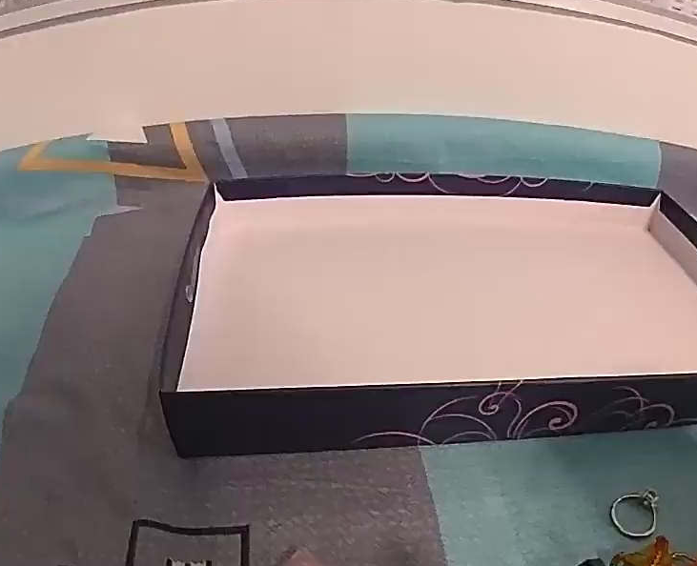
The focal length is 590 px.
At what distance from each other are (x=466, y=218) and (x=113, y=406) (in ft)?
0.767

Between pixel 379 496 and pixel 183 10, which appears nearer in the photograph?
pixel 379 496

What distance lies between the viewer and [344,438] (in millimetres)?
201

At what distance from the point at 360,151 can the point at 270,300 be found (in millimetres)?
171

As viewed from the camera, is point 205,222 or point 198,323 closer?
point 198,323

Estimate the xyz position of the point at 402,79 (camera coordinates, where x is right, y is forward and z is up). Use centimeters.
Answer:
(3.9, 40.9, 15.0)

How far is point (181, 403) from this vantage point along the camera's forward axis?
186mm

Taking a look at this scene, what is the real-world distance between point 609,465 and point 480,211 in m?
0.194

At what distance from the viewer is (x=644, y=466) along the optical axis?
20.0 cm

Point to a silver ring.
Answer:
(635, 515)

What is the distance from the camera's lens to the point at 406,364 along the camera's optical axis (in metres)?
0.246

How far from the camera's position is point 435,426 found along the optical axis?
20.2cm

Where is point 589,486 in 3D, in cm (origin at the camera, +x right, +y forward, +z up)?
(9.0, 19.3, -7.1)

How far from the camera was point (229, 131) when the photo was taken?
1.314 feet

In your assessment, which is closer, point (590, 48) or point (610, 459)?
point (610, 459)

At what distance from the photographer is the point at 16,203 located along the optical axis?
396 millimetres

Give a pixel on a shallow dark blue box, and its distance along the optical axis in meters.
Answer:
(495, 424), 0.204 meters

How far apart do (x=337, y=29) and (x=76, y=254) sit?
23.0 centimetres

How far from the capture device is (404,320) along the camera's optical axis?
271 millimetres
